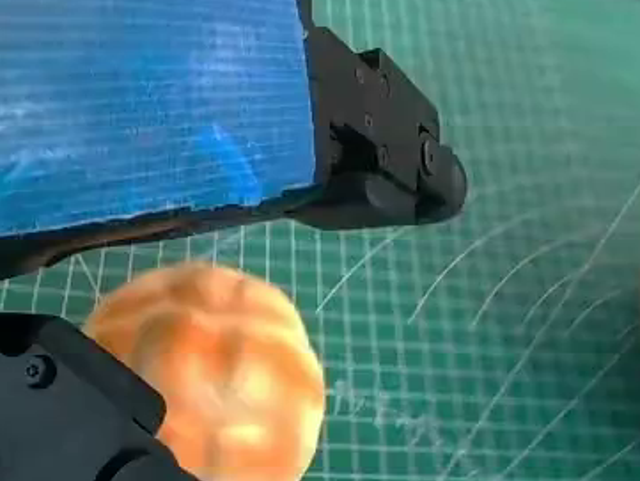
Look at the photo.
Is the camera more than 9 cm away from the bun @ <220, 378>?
Yes
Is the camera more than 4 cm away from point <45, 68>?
Yes
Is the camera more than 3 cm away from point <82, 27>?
Yes
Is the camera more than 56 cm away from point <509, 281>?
No
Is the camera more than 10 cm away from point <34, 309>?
Yes
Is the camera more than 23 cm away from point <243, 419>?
No
